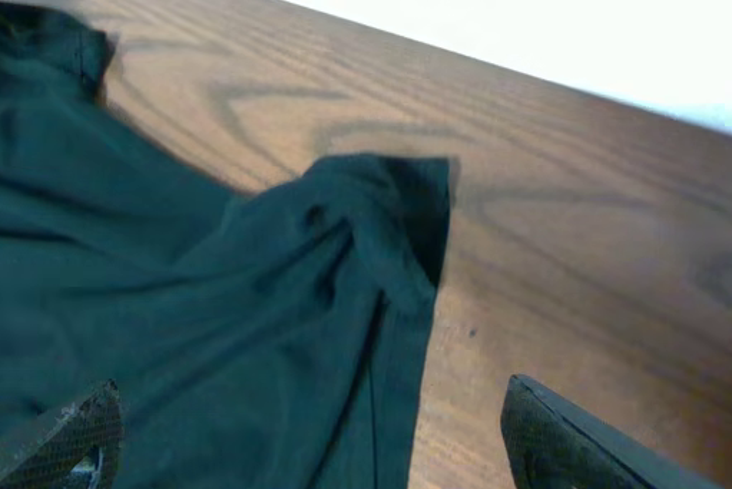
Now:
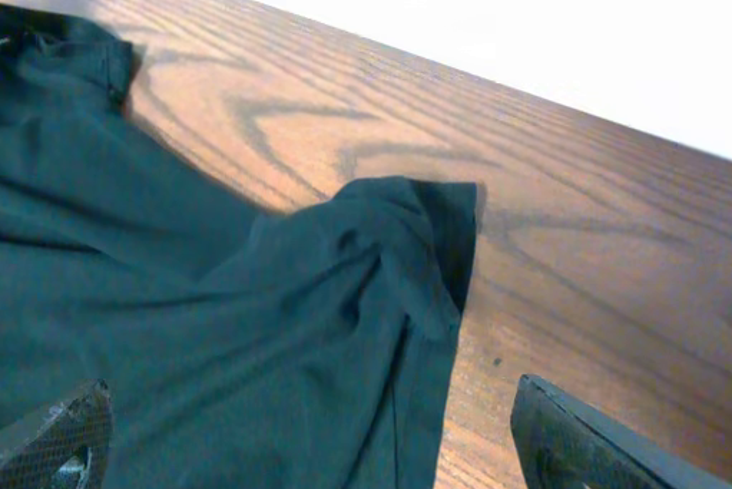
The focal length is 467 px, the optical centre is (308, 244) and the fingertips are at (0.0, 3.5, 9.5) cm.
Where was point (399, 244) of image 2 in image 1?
[367, 218]
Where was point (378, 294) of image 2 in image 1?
[353, 270]
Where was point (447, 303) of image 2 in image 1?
[419, 276]
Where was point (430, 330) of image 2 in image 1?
[405, 304]
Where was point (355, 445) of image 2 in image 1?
[332, 419]
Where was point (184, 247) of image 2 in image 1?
[158, 231]
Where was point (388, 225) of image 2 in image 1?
[355, 200]
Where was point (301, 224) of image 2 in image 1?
[270, 203]
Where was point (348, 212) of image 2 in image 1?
[315, 189]
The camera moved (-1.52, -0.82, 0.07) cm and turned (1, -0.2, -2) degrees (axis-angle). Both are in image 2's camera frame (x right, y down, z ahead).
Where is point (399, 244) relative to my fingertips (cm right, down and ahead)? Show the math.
In image 1: (367, 218)
Lens distortion: small
With the camera's turn undone = (367, 218) rotated by (-1, 0.2, 2) degrees = (369, 228)
Shift in x = 369 - 399 = -30 px
Pixels from centre = 369 - 308 = 61 px
Depth = (focal length * move right - pixels from centre * move ahead) / shift = (467 * (-1.52) - 61 * 0.07) / (-30) = (-709.84 - 4.27) / (-30) = -714.11 / (-30) = 23.8 cm
Right of the camera = (x - centre x) * depth / focal length = (399 - 308) * 23.8 / 467 = 4.6 cm
Down from the camera = (y - centre y) * depth / focal length = (244 - 244) * 23.8 / 467 = 0.0 cm
From the fingertips = (right, down, depth) - fingertips = (4.6, 0.0, 23.8) - (0.0, 3.5, 9.5) = (4.6, -3.5, 14.3) cm
Between the fingers? no
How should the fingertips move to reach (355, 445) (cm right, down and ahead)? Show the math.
In image 1: (332, 419)
Lens distortion: small
With the camera's turn undone = (332, 419) rotated by (-1, 0.2, 2) degrees = (327, 429)
Shift in x = 327 - 355 = -28 px
Pixels from centre = 327 - 308 = 19 px
Depth = (focal length * move right - pixels from centre * move ahead) / shift = (467 * (-1.52) - 19 * 0.07) / (-28) = (-709.84 - 1.33) / (-28) = -711.17 / (-28) = 25.4 cm
Right of the camera = (x - centre x) * depth / focal length = (355 - 308) * 25.4 / 467 = 2.6 cm
Down from the camera = (y - centre y) * depth / focal length = (445 - 244) * 25.4 / 467 = 10.9 cm
From the fingertips = (right, down, depth) - fingertips = (2.6, 10.9, 25.4) - (0.0, 3.5, 9.5) = (2.6, 7.4, 15.9) cm
Between the fingers? no
